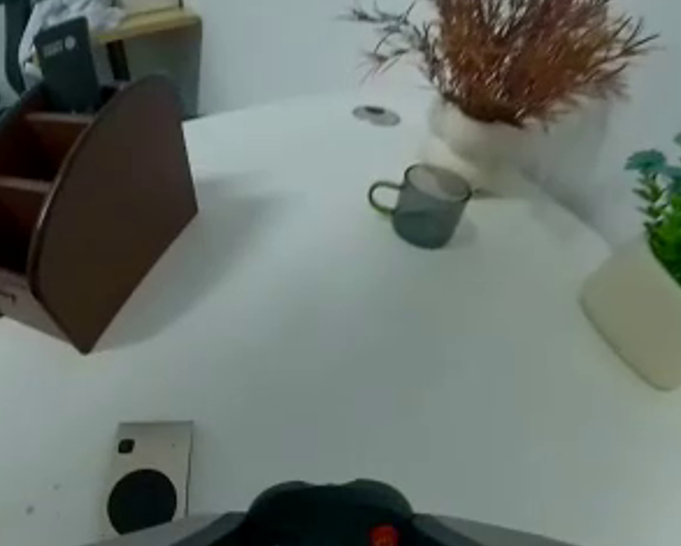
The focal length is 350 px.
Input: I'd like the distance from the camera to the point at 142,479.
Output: Approximately 13.5 centimetres.
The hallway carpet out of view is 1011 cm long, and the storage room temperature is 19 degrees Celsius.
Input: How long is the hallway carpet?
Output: 1011 cm
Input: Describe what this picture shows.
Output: A white table holds a dark see-through mug, a brown desk organizer, a pot of reddish-brown foliage, a green potted plant and a flat silvery object with a black circle, with part of a dark gripper at the bottom edge.
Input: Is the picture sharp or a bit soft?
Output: A bit soft and blurry
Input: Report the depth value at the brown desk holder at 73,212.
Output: Approximately 16.4 centimetres.
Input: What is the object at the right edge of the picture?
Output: A green plant in a pale pot
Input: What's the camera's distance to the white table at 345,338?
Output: Approximately 22.5 centimetres.
